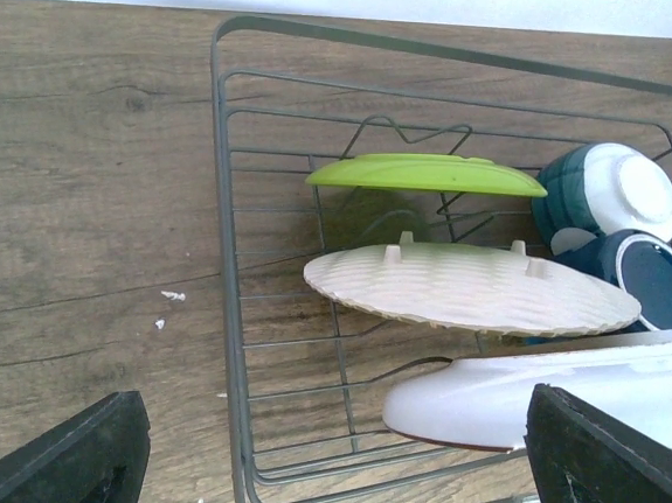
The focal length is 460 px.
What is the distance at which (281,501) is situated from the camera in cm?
27.2

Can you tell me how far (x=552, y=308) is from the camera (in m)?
0.187

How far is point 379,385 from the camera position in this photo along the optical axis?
0.317 meters

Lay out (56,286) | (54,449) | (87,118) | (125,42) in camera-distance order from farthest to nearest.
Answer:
(125,42)
(87,118)
(56,286)
(54,449)

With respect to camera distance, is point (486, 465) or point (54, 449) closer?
point (54, 449)

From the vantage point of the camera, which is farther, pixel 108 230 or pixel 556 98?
pixel 556 98

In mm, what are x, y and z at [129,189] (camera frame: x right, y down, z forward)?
(-138, -41, 304)

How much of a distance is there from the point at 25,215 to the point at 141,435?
245 millimetres

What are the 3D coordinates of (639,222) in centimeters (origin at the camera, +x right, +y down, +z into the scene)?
(22.9, -2.2, 34.3)

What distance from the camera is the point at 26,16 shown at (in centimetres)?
32.1

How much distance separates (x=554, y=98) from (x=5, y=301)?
1.708 feet

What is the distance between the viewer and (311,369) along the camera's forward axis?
304 mm

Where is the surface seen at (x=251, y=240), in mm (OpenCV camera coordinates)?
(-59, -7, 321)

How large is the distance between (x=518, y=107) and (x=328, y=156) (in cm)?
22.2

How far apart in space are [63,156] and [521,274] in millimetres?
287

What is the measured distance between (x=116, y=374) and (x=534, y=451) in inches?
9.59

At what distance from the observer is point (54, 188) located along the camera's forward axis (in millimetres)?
288

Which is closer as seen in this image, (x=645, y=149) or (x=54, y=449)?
(x=54, y=449)

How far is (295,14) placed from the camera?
409 mm

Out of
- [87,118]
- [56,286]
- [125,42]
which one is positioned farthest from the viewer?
[125,42]

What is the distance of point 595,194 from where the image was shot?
0.346 meters

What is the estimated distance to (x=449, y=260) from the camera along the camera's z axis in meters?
0.222

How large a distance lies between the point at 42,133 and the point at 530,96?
0.444 m
